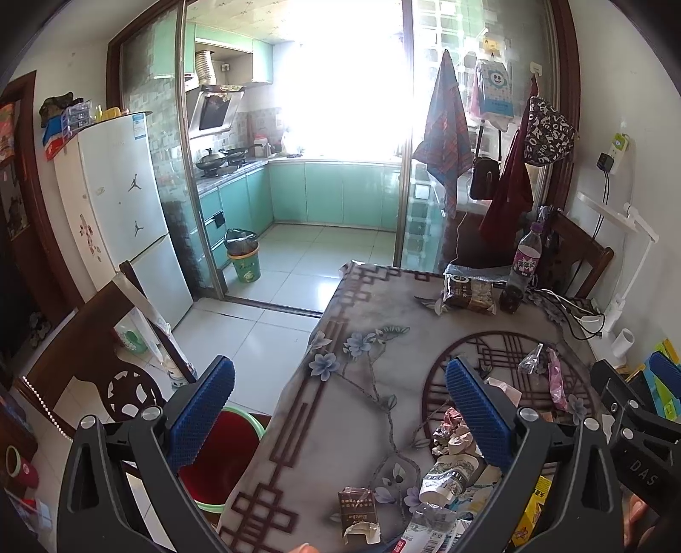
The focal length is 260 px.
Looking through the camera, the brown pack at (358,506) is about 25.7 centimeters away.
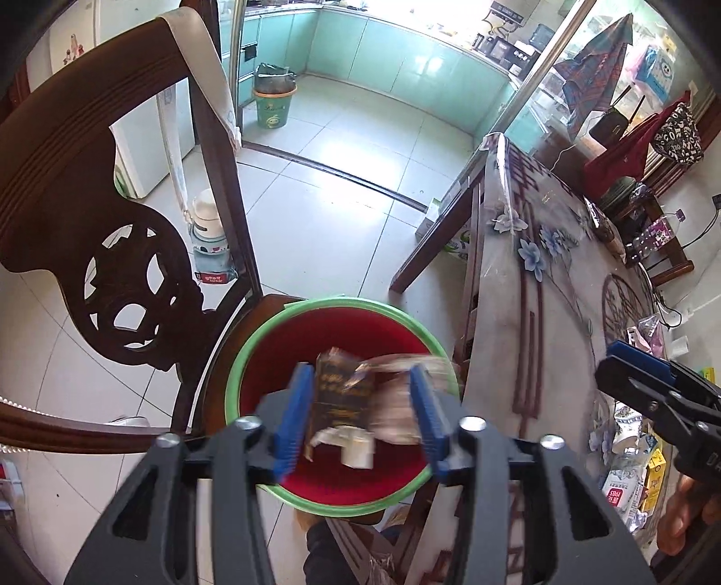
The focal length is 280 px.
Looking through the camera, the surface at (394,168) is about 148.5 centimeters away.
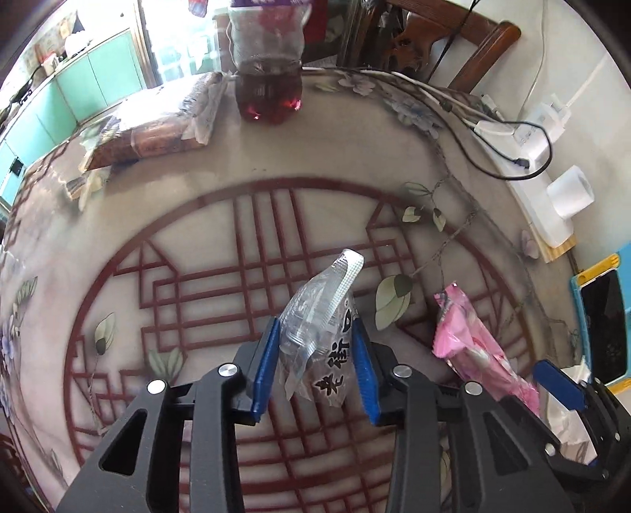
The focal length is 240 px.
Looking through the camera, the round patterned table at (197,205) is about 16.3 centimeters away.
